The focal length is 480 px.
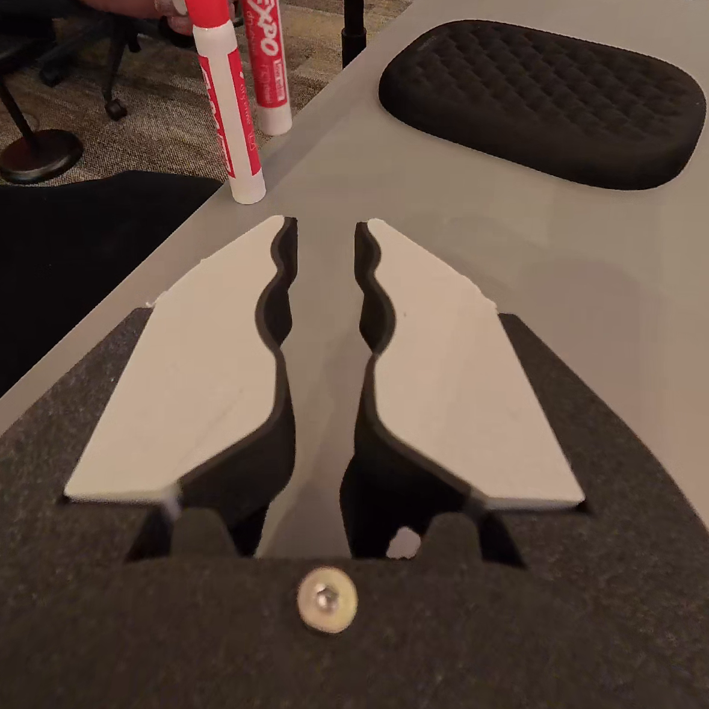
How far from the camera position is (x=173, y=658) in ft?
0.164

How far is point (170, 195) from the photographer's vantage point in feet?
1.050

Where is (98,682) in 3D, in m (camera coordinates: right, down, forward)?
(-0.023, 0.028, 0.048)

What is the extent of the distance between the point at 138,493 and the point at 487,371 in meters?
0.056

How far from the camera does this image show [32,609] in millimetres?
55

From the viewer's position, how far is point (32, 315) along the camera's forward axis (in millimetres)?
259

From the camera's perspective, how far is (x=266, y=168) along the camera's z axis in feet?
0.868

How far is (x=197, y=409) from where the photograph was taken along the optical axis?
0.245 feet

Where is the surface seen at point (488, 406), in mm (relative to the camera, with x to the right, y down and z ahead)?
(20, 7, 79)

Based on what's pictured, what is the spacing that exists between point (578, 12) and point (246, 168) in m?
0.320

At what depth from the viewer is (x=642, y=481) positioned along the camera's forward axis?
72 millimetres

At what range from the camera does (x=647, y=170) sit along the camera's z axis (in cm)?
24.5

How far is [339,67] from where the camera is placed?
1.604m

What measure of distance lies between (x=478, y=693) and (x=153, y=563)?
34mm

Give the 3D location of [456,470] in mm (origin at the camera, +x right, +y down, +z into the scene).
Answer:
(13, 15, 71)
